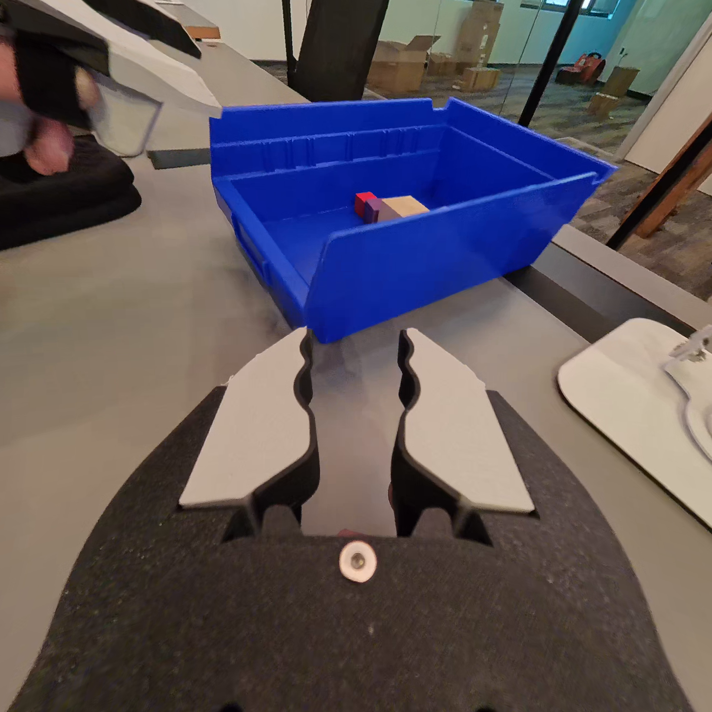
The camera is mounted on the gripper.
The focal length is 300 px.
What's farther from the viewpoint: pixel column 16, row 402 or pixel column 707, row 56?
Pixel column 707, row 56
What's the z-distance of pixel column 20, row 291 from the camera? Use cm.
Around 24.1 cm
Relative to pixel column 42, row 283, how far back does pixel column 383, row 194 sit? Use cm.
Around 14.0 cm
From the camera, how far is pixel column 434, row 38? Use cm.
Around 358.6 cm
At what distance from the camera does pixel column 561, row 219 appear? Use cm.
Around 27.7 cm
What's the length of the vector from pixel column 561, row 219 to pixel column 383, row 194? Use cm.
Around 20.9 cm
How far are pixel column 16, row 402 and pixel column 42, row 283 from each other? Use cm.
Around 12.2 cm
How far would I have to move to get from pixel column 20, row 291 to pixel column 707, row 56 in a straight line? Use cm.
Around 430.9 cm
